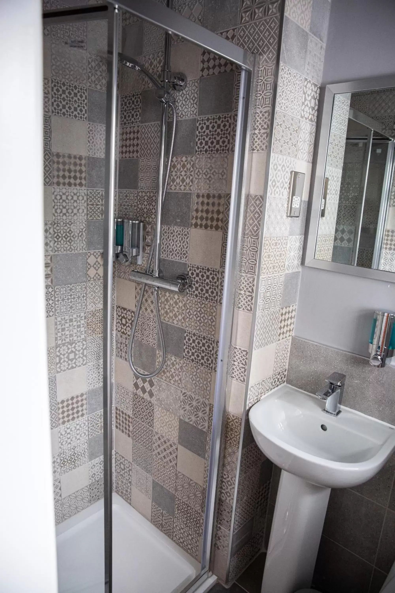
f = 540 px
Which one is closer up, the spot at pixel (x=168, y=480) or the chrome switch plate?

the chrome switch plate

Let me know the depth of the wall-mounted soap dispenser at pixel (x=128, y=240).

about 1.84 meters

Please report the distance between the lens and the spot at pixel (x=125, y=482).

about 2.18 meters

In terms of distance to the camera, which is greater: the spot at pixel (x=66, y=431) or the spot at pixel (x=148, y=434)?

the spot at pixel (x=148, y=434)

distance the chrome switch plate at pixel (x=295, y=194) and the spot at pixel (x=168, y=480)

about 1.19 meters

